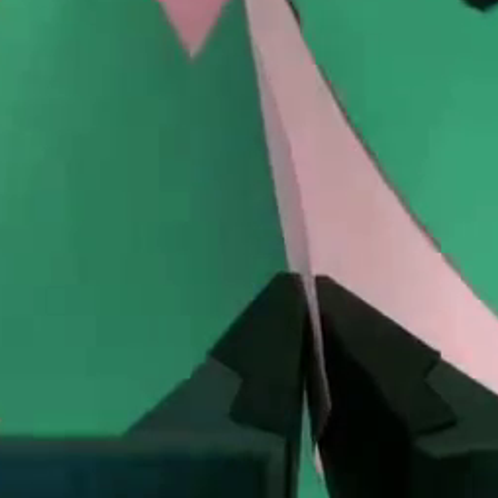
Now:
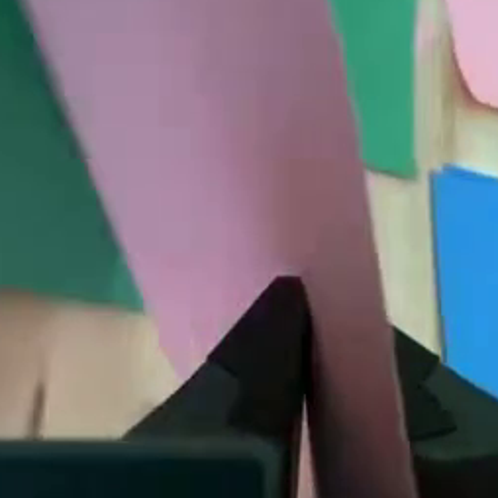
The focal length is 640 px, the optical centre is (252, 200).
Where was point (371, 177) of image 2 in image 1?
out of view
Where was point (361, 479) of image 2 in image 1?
on the gripper
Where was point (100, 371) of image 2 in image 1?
out of view
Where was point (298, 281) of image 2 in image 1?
on the gripper
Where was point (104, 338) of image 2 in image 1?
out of view
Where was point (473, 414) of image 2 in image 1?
on the gripper
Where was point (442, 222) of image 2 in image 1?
out of view
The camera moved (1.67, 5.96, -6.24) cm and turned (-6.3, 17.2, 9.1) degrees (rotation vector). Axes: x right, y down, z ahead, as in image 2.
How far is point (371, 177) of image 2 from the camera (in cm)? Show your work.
Match in image 1: out of view, so can't triangulate
Estimated depth ≈ 39.9 cm
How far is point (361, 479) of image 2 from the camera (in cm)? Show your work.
Match in image 1: it moves with the camera, so can't triangulate
Estimated depth ≈ 7.3 cm
